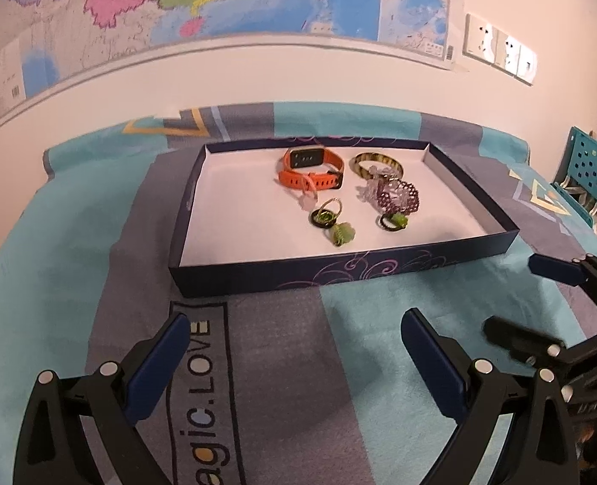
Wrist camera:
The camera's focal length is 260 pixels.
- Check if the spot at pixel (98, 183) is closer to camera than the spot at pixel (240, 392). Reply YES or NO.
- NO
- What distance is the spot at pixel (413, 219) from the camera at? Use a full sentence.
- The spot at pixel (413, 219) lies at roughly 0.233 metres from the camera.
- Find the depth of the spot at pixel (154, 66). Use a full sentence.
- The estimated depth of the spot at pixel (154, 66) from the camera is 0.279 metres.
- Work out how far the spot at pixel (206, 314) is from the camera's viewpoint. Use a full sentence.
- The distance between the lens and the spot at pixel (206, 314) is 0.158 metres.
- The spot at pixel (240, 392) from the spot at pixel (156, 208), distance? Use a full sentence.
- Measured point to point, the spot at pixel (240, 392) and the spot at pixel (156, 208) are 0.189 metres apart.
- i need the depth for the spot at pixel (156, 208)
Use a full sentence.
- The distance between the lens and the spot at pixel (156, 208) is 0.229 metres.
